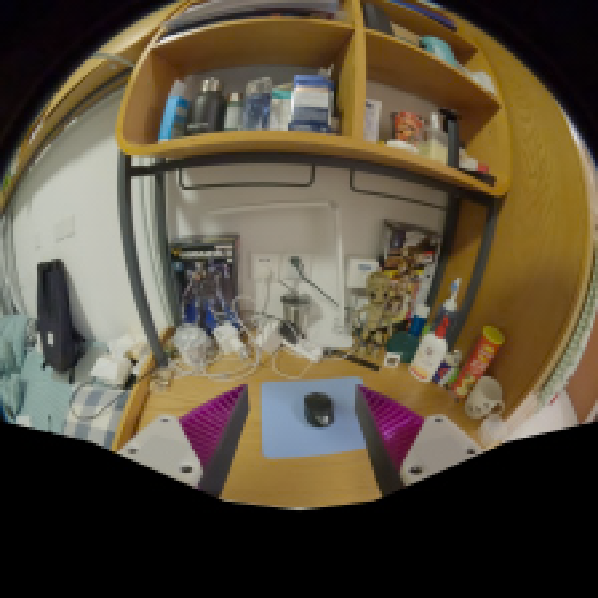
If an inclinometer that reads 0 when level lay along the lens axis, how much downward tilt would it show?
30 deg
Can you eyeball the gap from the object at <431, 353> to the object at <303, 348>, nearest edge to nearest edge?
25.1 cm
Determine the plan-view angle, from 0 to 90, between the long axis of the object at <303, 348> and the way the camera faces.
56 deg
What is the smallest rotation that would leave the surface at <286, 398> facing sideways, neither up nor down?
90 deg
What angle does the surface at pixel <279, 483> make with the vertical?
90 deg
